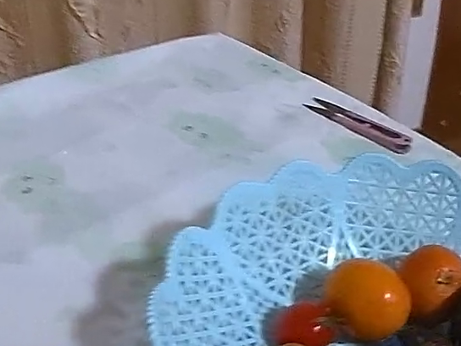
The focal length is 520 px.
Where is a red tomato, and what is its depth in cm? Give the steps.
Location: (302, 325)
Endpoints: (275, 320), (335, 330)
Apparent span = sqrt((335 - 275)**2 + (330 - 320)**2) = 61 px
Real span ~ 2.7 cm
Distance from the camera = focal length * real span / apparent span = 520 * 2.7 / 61 = 23.0 cm
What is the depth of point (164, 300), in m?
0.202
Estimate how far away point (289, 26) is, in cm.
84.3
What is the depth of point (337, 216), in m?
0.270
